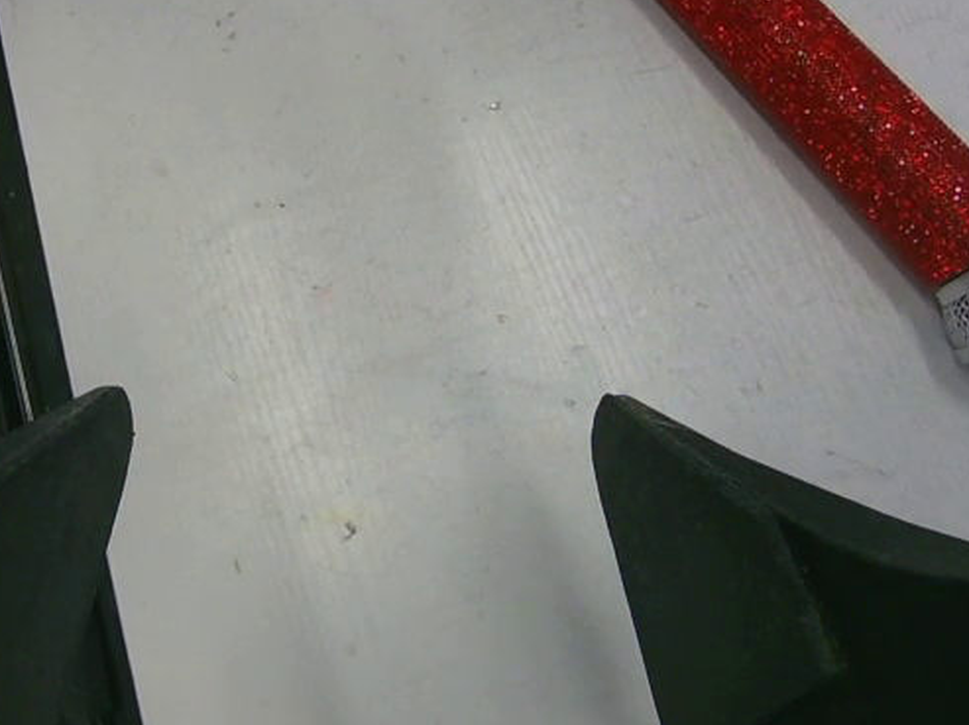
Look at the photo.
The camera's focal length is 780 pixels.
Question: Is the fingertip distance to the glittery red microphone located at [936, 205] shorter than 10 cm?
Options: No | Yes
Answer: No

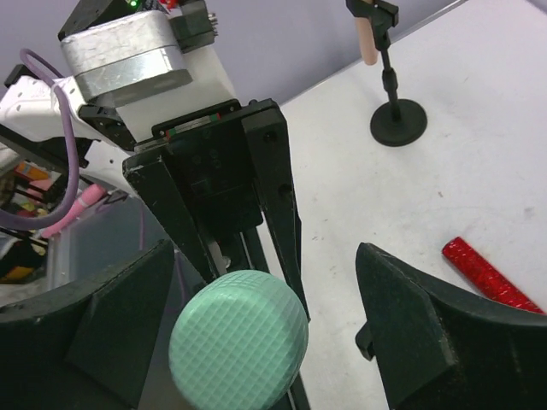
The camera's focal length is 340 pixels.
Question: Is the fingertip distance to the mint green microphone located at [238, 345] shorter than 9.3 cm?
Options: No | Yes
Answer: Yes

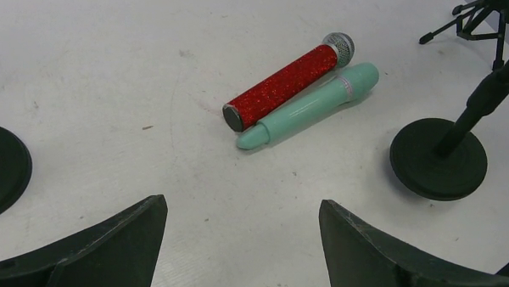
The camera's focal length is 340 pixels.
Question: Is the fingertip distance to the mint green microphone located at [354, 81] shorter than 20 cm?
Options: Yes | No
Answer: No

